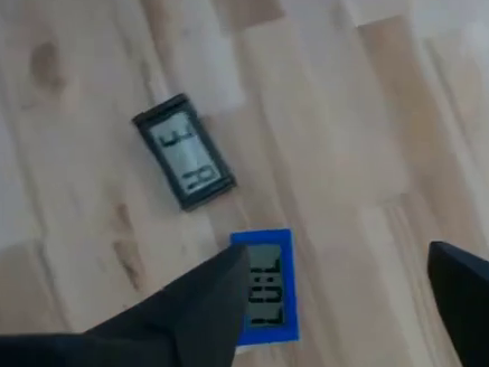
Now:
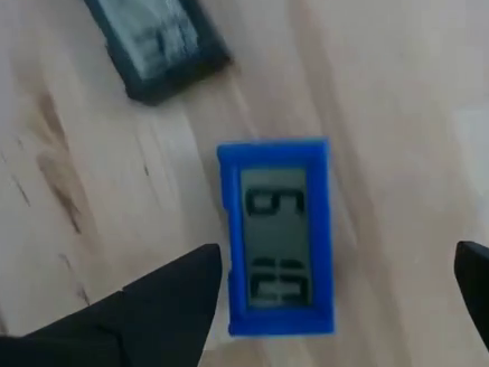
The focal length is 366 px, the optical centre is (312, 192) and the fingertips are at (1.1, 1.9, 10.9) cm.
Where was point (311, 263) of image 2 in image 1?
[284, 299]
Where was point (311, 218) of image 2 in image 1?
[284, 274]
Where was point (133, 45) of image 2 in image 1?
[182, 177]
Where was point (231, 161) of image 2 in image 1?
[237, 241]
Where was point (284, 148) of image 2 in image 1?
[267, 234]
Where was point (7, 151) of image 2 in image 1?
[93, 239]
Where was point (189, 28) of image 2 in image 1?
[214, 168]
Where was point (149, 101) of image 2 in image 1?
[187, 209]
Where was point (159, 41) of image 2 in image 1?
[197, 176]
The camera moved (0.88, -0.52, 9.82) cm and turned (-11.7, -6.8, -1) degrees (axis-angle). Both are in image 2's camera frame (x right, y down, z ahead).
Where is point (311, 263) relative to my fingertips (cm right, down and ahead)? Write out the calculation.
In image 1: (284, 299)
Lens distortion: small
Without the rotation = (284, 299) rotated by (11.7, 6.8, 1) degrees = (327, 221)
Disparity in y = 221 - 263 = -42 px
Pixels from centre = 221 - 192 = 29 px
Depth = (focal length × move down - pixels from centre × move ahead) / disparity = (366 × (-0.52) - 29 × 9.82) / (-42) = (-190.32 - 284.78) / (-42) = -475.1 / (-42) = 11.3 cm
Right of the camera = (x - centre x) × depth / focal length = (311 - 312) × 11.3 / 366 = 0.0 cm
Down from the camera = (y - centre y) × depth / focal length = (263 - 192) × 11.3 / 366 = 2.2 cm
From the fingertips = (right, down, depth) - fingertips = (0.0, 2.2, 11.3) - (1.1, 1.9, 10.9) = (-1.1, 0.3, 0.4) cm
Between the fingers? yes
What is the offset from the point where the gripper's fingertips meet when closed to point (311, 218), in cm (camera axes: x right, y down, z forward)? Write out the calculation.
In image 1: (284, 274)
Lens distortion: small
Without the rotation = (284, 274) rotated by (11.7, 6.8, 1) degrees = (327, 198)
Disparity in y = 198 - 218 = -20 px
Pixels from centre = 198 - 192 = 6 px
Depth = (focal length × move down - pixels from centre × move ahead) / disparity = (366 × (-0.52) - 6 × 9.82) / (-20) = (-190.32 - 58.92) / (-20) = -249.24 / (-20) = 12.5 cm
Right of the camera = (x - centre x) × depth / focal length = (311 - 312) × 12.5 / 366 = 0.0 cm
Down from the camera = (y - centre y) × depth / focal length = (218 - 192) × 12.5 / 366 = 0.9 cm
From the fingertips = (right, down, depth) - fingertips = (0.0, 0.9, 12.5) - (1.1, 1.9, 10.9) = (-1.1, -1.0, 1.6) cm
Between the fingers? no
